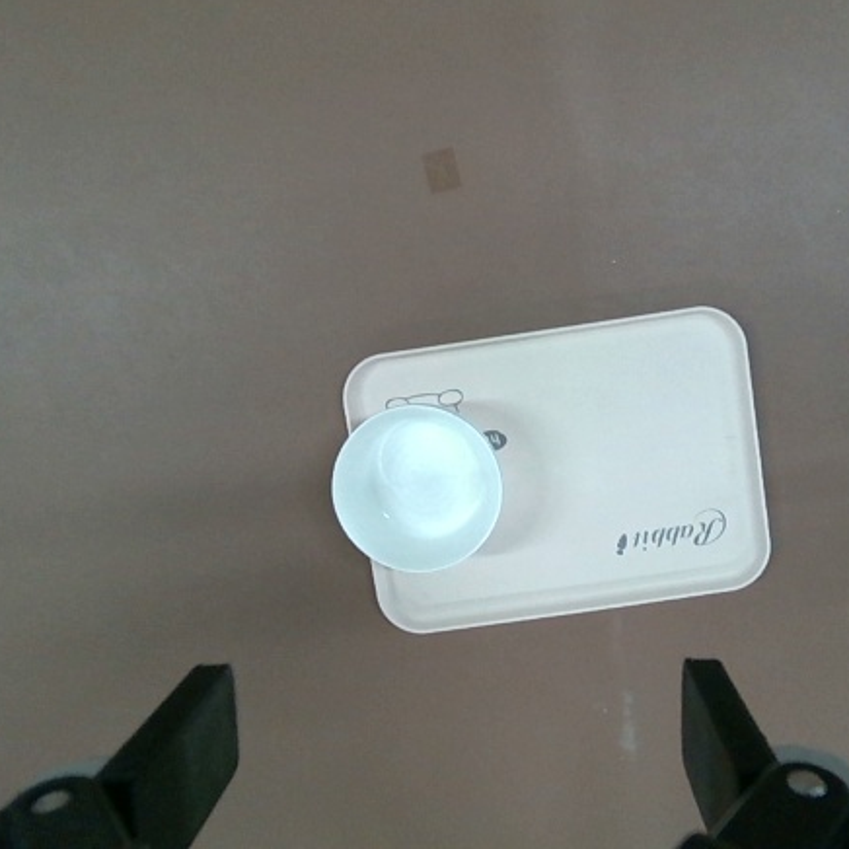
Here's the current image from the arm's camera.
Input: How far off is the white bowl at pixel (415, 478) from whoever took this picture? Report lengths in millimetres. A rough figure will do. Use a full sentence.
Output: Relative to the camera, the white bowl sits at a depth of 566mm.
Input: Lateral offset, tool tip to the white bowl? Report lengths in millimetres. A rough figure will do. Use a full sentence.
Output: The left/right gap between the gripper fingers and the white bowl measures 61mm left.
